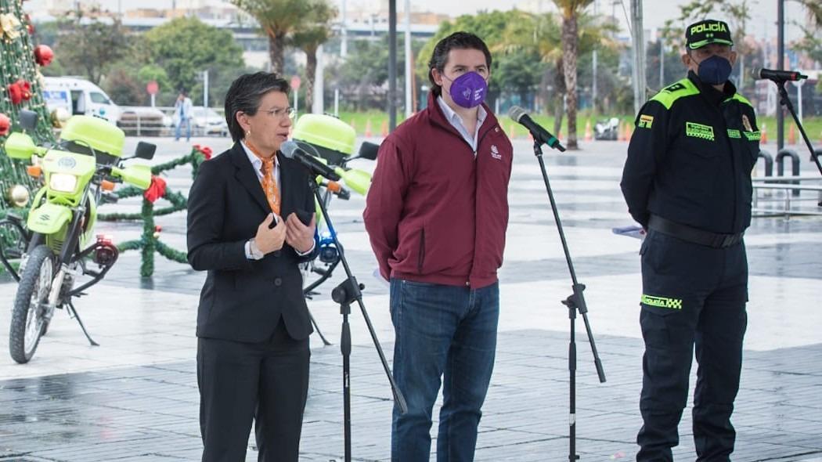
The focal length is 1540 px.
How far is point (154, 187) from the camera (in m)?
12.836
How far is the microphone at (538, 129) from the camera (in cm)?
592.6
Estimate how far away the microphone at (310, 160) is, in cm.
481.6
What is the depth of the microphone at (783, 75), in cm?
673.4
